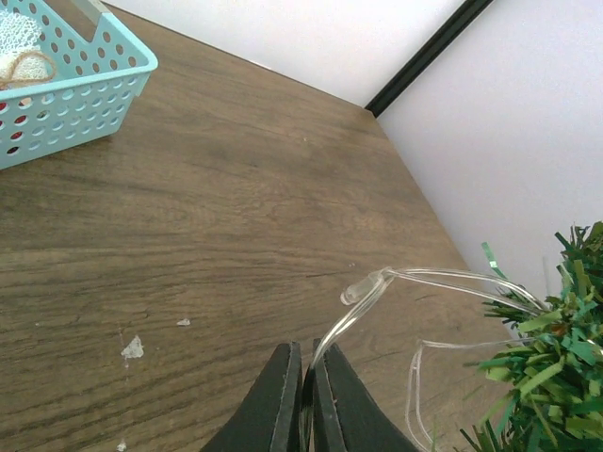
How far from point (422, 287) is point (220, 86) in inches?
16.22

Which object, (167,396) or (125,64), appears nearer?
(167,396)

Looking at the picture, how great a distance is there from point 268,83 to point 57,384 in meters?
0.531

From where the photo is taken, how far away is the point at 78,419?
211 millimetres

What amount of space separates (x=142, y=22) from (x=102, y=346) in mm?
445

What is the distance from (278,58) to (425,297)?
1.629ft

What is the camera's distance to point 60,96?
0.244m

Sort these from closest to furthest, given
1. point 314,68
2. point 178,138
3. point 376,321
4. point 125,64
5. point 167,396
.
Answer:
point 167,396 < point 125,64 < point 178,138 < point 376,321 < point 314,68

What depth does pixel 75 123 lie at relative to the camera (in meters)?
0.282

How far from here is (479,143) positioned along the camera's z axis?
743mm

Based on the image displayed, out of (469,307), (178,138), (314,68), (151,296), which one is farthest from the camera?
(314,68)

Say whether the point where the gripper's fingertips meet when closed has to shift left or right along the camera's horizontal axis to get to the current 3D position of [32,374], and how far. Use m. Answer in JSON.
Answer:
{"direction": "left", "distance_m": 0.158}

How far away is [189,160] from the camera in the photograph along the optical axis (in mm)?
394

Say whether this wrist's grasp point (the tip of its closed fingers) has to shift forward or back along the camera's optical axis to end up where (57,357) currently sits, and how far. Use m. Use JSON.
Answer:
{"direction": "forward", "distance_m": 0.127}

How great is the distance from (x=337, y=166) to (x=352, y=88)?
32.5cm

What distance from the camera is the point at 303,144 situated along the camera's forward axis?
22.38 inches

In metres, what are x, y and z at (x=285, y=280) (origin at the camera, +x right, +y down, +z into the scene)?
(-0.020, 0.052, 0.379)

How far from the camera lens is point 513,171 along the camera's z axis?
2.283 feet

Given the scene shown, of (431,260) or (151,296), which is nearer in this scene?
(151,296)

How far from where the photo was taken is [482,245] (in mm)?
730

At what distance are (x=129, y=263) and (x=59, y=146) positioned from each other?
10.9cm

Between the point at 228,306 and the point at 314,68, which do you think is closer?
the point at 228,306

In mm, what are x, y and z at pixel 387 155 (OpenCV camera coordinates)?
(170, -152, 762)

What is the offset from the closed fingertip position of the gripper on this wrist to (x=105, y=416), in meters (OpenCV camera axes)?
(-0.121, 0.078, 0.125)

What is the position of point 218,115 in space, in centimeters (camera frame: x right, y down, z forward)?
(-11.2, -14.7, 47.3)

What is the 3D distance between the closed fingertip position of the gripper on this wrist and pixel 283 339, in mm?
248

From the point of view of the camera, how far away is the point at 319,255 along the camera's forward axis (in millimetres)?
438
